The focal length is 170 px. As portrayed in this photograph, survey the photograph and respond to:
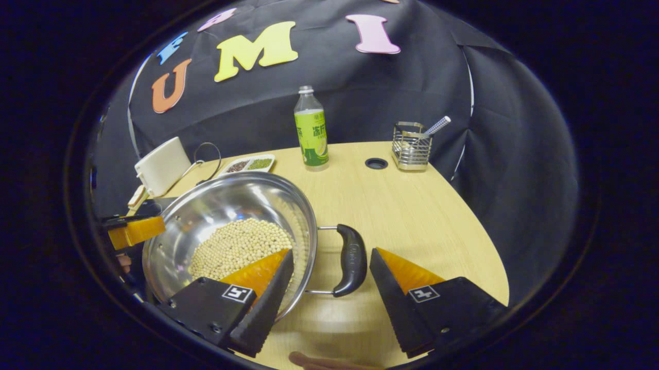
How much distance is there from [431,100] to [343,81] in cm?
37.2

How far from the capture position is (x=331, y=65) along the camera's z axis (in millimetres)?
422

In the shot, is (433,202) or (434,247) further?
(433,202)

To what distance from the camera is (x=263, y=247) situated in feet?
0.646

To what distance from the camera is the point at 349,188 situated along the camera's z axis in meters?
0.316

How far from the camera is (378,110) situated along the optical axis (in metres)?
0.542

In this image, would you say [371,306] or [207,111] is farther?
[207,111]

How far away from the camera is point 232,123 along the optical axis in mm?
527

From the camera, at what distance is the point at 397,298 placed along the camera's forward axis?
0.243ft

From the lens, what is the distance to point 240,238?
21.1 centimetres

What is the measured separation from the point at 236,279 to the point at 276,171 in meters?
0.347

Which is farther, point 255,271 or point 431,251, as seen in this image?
point 431,251

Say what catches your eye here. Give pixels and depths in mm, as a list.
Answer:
- pot [226, 200]: 244 mm

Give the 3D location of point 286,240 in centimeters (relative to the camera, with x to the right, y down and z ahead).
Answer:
(-5.8, 7.7, 20.4)

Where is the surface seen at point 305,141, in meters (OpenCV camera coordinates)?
(-0.053, -0.115, 0.333)

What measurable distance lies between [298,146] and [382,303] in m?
0.622

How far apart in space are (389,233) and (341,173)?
0.193 m

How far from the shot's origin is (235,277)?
3.33 inches
